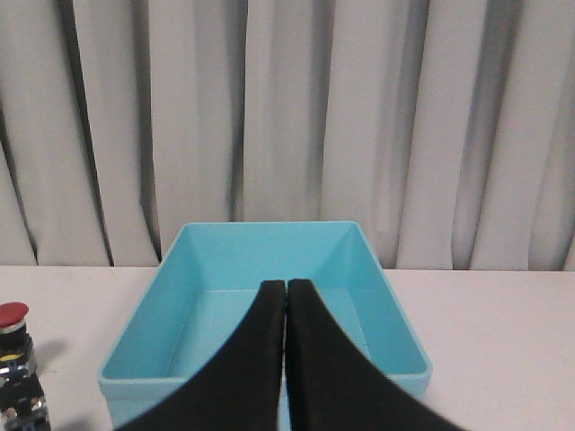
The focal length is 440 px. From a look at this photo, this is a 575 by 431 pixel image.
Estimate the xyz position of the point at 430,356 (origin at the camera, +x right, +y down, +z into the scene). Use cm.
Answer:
(16.0, 16.7, 49.0)

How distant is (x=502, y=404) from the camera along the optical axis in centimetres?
42.5

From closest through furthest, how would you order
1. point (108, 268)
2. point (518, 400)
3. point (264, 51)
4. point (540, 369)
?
point (518, 400), point (540, 369), point (264, 51), point (108, 268)

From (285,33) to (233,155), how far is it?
17.8 centimetres

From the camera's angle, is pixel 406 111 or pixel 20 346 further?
pixel 406 111

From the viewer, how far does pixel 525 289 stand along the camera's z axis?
63.0 centimetres

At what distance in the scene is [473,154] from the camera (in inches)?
24.87

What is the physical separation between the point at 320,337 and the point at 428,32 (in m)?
0.55

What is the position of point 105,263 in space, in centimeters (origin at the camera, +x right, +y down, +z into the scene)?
(-28.2, 9.2, 70.1)

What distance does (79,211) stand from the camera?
2.167 feet

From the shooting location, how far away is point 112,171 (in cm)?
62.7

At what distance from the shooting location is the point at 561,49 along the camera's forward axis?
0.54 meters

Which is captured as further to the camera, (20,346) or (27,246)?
(27,246)

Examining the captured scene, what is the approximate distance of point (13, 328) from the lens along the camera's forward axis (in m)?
0.43

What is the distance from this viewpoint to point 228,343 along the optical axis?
8.2cm

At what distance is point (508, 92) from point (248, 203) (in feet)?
1.23

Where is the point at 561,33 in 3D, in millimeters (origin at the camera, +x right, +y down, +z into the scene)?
(331, -205, 533)

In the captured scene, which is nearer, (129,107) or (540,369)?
(540,369)

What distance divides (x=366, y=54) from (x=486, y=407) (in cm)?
41.1

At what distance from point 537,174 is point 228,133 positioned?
1.401 ft

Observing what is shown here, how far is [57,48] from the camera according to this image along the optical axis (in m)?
0.57

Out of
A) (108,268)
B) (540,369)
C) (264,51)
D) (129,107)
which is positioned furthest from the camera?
(108,268)

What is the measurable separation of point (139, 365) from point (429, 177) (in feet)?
1.45
